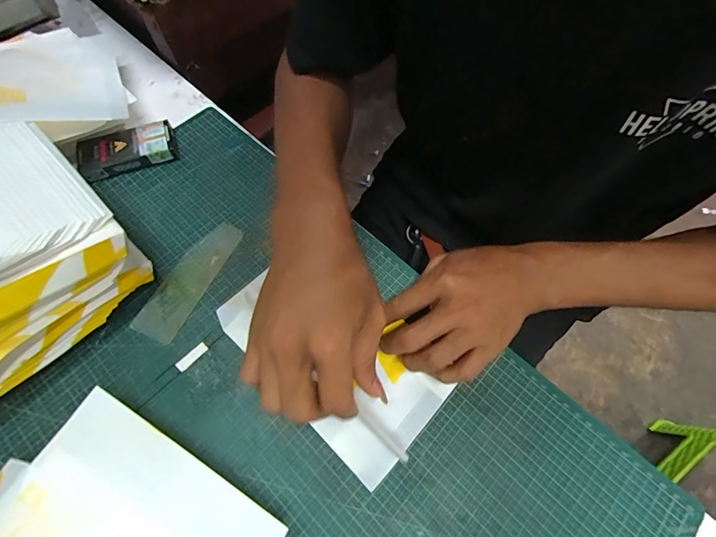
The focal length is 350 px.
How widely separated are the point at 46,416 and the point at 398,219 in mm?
387

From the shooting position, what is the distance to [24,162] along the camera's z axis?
1.125 feet

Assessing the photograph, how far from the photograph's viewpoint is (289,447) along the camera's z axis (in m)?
0.27

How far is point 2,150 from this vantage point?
0.33 m

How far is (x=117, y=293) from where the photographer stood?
0.30 m

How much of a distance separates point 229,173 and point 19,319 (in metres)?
0.22

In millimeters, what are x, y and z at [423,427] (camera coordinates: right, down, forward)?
(51, 124, 275)

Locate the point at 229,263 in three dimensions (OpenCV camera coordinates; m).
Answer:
(-0.124, -0.005, 0.338)

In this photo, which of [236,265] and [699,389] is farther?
[699,389]

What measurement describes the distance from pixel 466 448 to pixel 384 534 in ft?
0.28

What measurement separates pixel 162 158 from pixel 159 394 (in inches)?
9.75

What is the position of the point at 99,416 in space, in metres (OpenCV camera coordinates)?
(-0.186, 0.106, 0.253)

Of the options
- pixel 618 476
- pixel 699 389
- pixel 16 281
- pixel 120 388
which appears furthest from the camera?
pixel 699 389

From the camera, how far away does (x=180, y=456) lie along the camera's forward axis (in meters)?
0.25

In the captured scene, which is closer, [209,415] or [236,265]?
[209,415]

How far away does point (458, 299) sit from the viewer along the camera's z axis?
0.838 ft

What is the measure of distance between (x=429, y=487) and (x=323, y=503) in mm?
78

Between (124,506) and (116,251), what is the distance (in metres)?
0.18

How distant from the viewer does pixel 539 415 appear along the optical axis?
280mm

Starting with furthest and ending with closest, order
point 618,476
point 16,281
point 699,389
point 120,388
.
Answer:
point 699,389, point 120,388, point 618,476, point 16,281

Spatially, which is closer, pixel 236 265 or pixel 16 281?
pixel 16 281

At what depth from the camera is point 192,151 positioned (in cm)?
39.6

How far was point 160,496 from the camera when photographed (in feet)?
0.78
